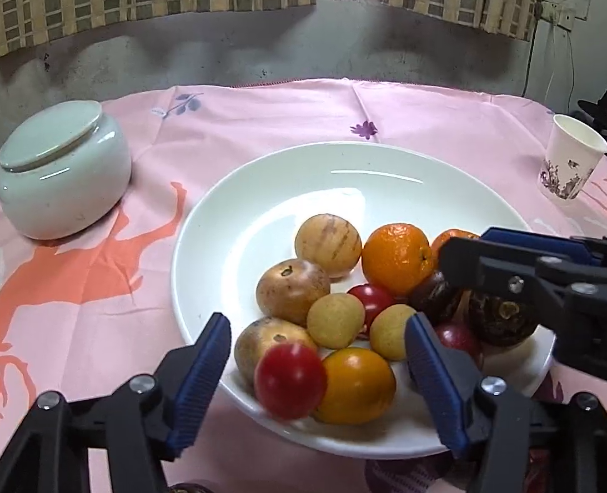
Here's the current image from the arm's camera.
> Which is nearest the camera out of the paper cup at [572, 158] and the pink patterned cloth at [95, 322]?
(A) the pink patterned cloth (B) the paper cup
A
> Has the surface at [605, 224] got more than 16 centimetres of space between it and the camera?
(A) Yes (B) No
A
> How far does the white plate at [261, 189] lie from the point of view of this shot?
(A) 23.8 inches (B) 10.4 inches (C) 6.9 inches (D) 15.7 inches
B
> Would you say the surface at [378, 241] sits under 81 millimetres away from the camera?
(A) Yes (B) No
B
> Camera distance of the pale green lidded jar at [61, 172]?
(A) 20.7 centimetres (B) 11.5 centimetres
A
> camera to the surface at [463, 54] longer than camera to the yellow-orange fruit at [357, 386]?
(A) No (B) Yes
B
